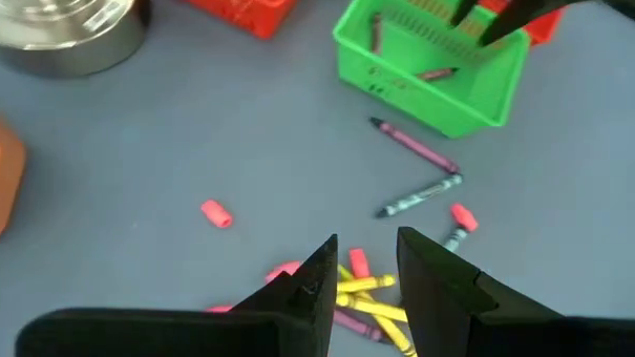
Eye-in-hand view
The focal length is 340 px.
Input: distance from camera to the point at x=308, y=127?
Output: Close to 0.295 metres.
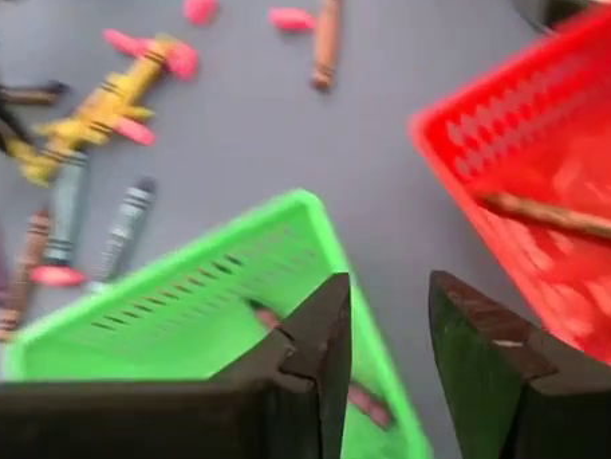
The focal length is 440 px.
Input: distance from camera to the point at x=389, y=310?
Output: Close to 0.206 metres.
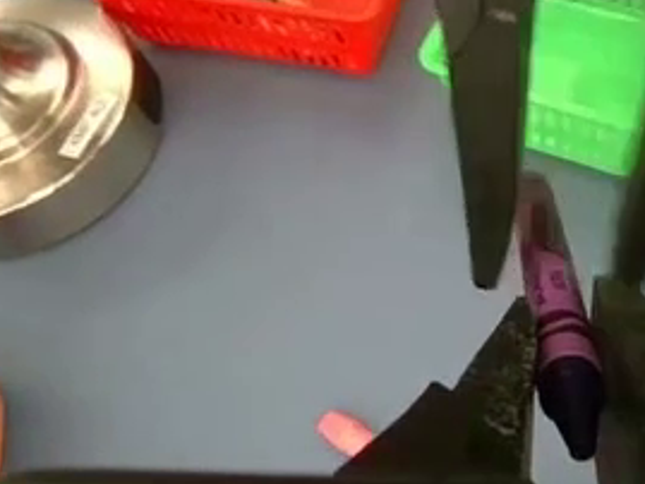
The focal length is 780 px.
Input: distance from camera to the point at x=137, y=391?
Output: Close to 0.327 metres.
